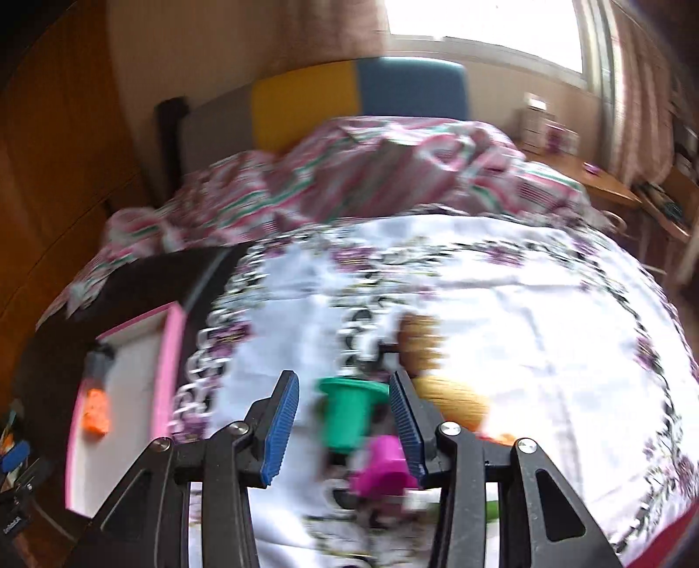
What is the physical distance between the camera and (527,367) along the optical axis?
0.757 ft

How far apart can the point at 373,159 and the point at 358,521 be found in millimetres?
608

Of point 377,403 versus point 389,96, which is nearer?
point 377,403

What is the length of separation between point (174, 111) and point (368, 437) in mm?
1378

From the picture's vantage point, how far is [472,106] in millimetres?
819

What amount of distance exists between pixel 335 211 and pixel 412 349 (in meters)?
0.451

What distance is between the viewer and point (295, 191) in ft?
2.048

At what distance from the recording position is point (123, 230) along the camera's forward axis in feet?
1.988

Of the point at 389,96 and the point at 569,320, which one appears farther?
the point at 389,96

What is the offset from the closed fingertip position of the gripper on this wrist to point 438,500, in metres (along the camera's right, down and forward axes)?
(0.062, 0.093, 0.006)

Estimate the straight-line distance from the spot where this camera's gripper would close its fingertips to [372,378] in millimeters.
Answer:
133

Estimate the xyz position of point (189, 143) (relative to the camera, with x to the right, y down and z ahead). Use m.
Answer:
(-0.633, -0.663, 0.819)

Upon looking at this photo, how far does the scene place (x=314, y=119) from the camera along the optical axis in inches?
29.00

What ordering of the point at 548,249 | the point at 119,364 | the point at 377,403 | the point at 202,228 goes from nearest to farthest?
the point at 377,403, the point at 119,364, the point at 548,249, the point at 202,228

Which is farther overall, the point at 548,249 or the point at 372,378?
the point at 548,249

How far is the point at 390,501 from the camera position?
15.3cm

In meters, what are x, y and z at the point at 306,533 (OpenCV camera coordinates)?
(-0.030, 0.182, 0.154)

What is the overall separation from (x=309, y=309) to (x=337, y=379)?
0.411 ft

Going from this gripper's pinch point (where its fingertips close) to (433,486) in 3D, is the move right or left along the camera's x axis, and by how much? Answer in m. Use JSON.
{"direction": "right", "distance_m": 0.026}

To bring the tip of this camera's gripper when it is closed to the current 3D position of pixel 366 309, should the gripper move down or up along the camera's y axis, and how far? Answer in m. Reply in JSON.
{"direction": "up", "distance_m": 0.031}

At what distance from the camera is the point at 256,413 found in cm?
8.5

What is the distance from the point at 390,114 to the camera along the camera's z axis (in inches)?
27.49

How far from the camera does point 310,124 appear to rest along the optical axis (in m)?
0.747

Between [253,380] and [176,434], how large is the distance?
0.110 m

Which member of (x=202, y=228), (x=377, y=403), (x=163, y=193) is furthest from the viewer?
(x=163, y=193)

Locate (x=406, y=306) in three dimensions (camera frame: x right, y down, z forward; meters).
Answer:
(0.075, 0.001, 0.314)

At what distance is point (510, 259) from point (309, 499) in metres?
0.396
